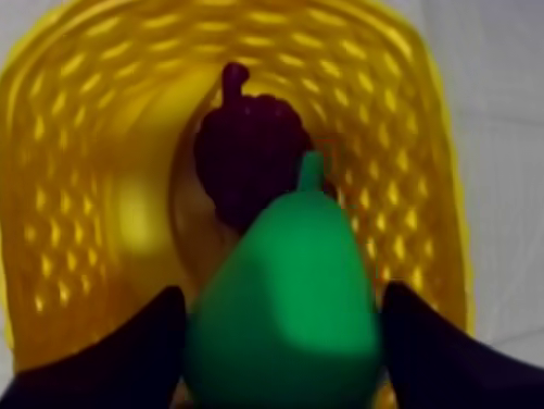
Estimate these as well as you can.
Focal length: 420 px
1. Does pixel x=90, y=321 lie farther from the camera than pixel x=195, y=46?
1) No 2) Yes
1)
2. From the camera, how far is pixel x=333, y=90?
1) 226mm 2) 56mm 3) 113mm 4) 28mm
1)
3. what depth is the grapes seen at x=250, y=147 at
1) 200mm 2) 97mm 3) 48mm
1)
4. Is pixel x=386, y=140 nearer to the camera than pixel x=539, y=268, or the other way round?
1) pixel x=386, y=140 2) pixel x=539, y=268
1)
